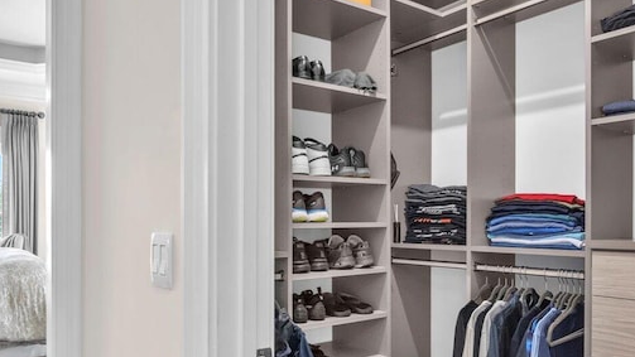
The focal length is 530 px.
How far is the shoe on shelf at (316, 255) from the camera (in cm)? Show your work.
Opposite edges: (316, 240), (320, 271)
Real size ≈ 13.0 cm
Size in the image = √((320 - 316)² + (271 - 240)²) = 31 px
Depth = focal length × real size / size in the image = 530 × 13.0 / 31 = 222.3 cm
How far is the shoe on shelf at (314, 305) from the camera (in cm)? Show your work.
Opposite edges: (309, 289), (319, 320)
Real size ≈ 13.7 cm
Size in the image = √((319 - 309)² + (320 - 289)²) = 33 px
Depth = focal length × real size / size in the image = 530 × 13.7 / 33 = 220.0 cm
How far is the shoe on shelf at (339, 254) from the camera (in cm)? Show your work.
Opposite edges: (337, 234), (337, 269)
Real size ≈ 15.2 cm
Size in the image = 269 - 234 = 35 px
Depth = focal length × real size / size in the image = 530 × 15.2 / 35 = 230.2 cm
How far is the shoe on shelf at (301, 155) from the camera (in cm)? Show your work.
Opposite edges: (300, 137), (300, 174)
Real size ≈ 14.6 cm
Size in the image = 174 - 137 = 37 px
Depth = focal length × real size / size in the image = 530 × 14.6 / 37 = 209.1 cm
